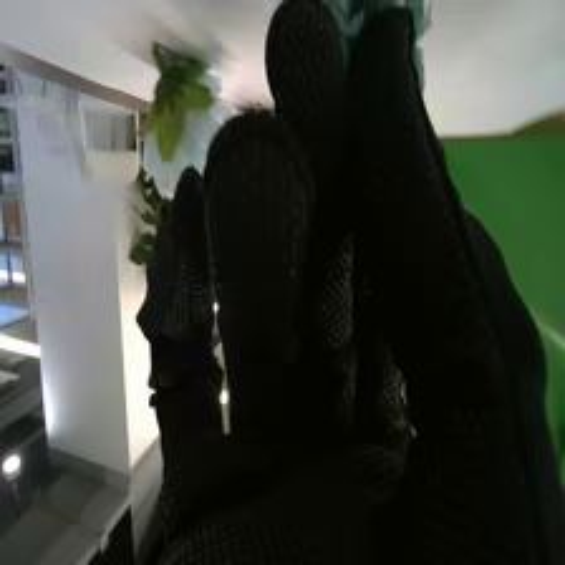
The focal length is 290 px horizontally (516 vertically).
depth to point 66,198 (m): 2.59
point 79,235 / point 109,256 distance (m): 0.32
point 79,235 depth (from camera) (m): 2.61
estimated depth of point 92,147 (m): 2.37
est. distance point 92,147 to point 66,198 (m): 0.48
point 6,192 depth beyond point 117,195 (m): 0.98
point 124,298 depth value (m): 2.65
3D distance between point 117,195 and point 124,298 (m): 0.54
